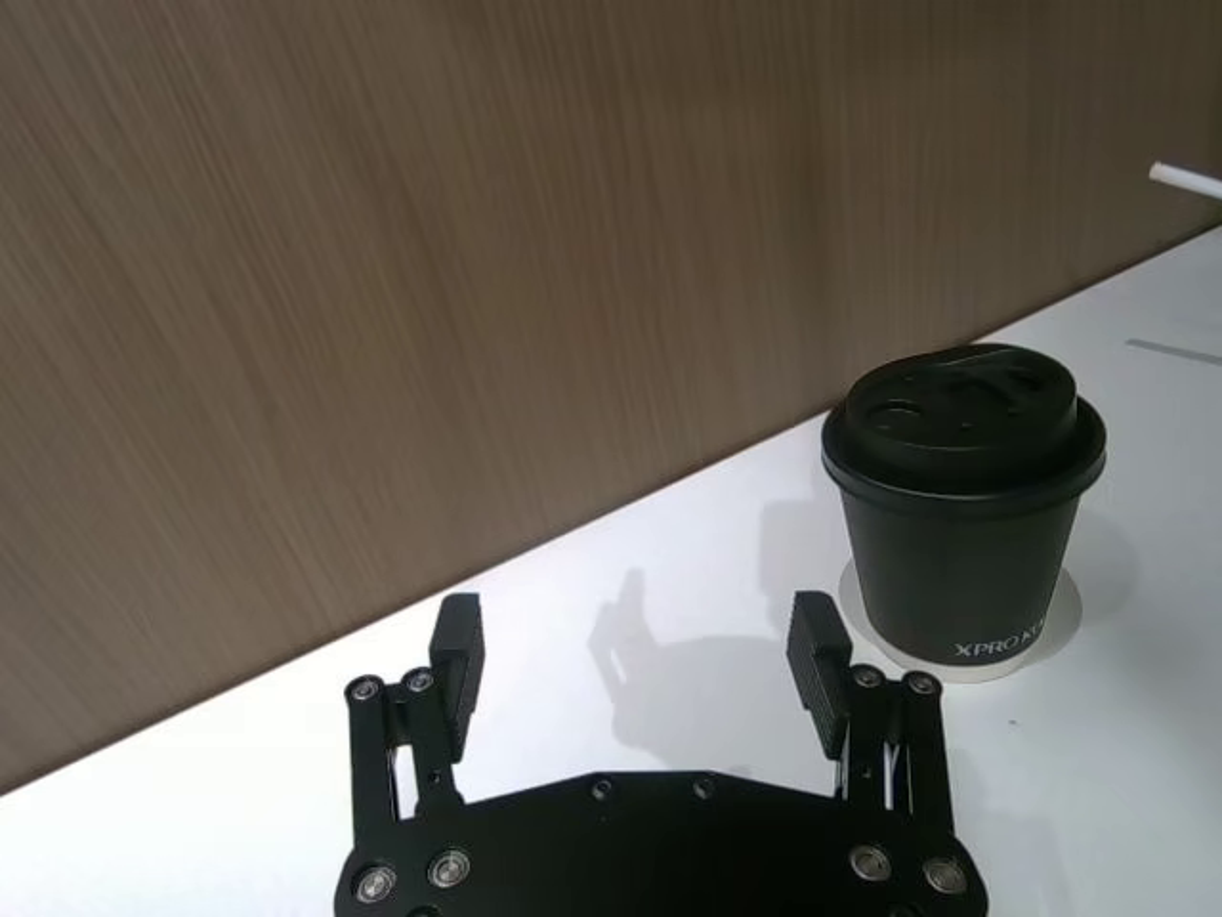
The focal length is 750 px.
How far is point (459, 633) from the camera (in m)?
0.17
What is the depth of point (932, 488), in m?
0.23
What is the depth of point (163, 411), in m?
0.31
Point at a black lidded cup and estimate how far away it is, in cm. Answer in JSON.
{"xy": [967, 507], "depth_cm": 22.9}
